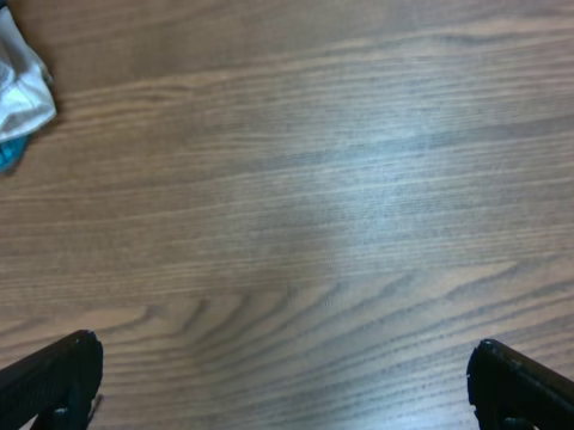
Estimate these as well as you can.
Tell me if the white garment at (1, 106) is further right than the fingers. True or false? false
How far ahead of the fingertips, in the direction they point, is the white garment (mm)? 184 mm
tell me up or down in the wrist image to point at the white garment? up
